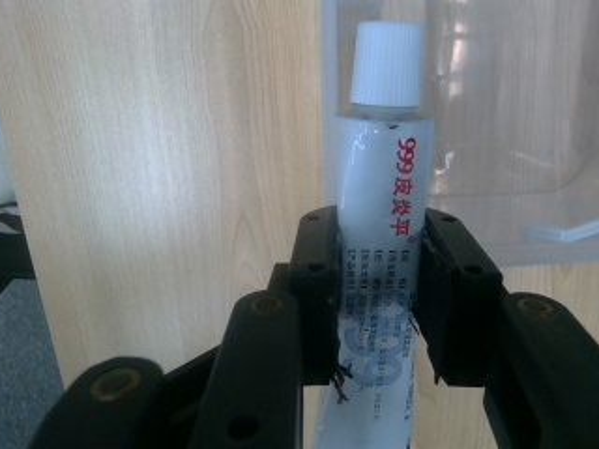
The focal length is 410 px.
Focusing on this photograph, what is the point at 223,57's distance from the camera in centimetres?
23.1

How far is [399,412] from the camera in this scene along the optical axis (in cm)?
9.2

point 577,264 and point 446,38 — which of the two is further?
point 577,264

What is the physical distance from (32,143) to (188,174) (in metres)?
0.086

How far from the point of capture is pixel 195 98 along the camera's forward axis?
9.31 inches

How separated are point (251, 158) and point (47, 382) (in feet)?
3.419

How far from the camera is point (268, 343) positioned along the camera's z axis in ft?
0.207

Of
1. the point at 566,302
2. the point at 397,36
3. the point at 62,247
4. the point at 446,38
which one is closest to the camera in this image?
the point at 397,36

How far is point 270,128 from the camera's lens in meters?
0.242

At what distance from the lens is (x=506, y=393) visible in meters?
0.066

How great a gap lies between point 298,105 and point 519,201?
0.516ft

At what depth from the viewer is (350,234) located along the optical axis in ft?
0.288

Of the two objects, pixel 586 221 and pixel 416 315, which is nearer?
pixel 416 315

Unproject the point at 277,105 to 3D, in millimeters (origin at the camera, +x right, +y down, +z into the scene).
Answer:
(-12, -69, 238)

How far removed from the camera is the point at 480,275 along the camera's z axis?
7.2cm

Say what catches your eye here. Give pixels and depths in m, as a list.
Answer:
- white tube (380,244): 0.086 m

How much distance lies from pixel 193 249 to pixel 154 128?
0.076 m

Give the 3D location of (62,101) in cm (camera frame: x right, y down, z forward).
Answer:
(-13.0, -6.8, 23.6)
